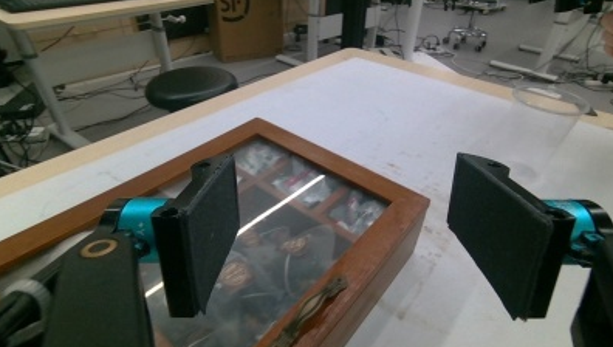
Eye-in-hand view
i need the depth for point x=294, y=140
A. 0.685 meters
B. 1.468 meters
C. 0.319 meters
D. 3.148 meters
C

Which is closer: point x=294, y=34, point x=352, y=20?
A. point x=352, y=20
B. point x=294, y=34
A

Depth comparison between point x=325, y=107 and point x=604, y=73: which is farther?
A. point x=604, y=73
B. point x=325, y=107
A

